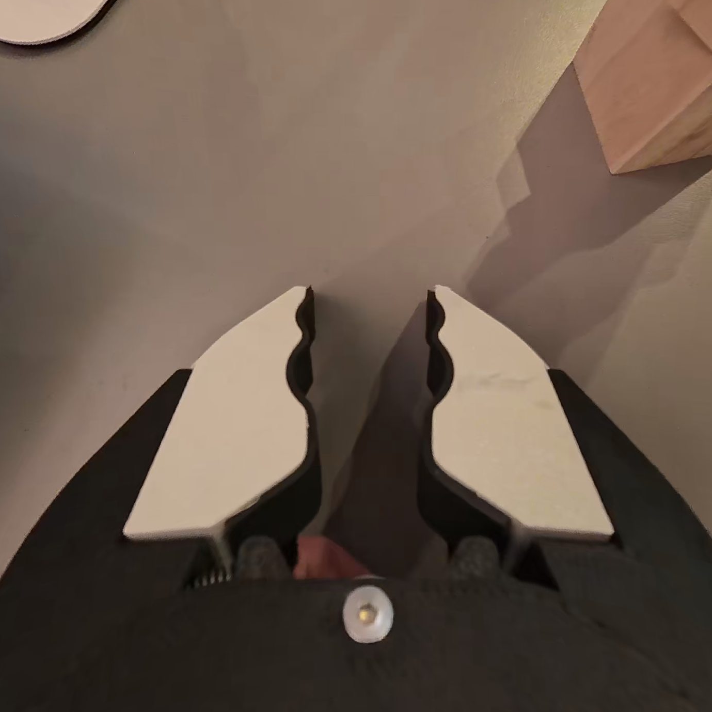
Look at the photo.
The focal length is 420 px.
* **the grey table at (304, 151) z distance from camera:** 0.152 meters
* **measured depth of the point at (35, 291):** 0.151 meters
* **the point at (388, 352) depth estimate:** 0.144 meters
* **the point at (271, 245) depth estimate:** 0.149 meters
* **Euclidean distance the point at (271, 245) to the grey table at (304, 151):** 0.039 meters
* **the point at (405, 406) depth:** 0.142 meters
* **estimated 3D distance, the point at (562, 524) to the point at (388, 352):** 0.087 meters
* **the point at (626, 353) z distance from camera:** 0.140 meters
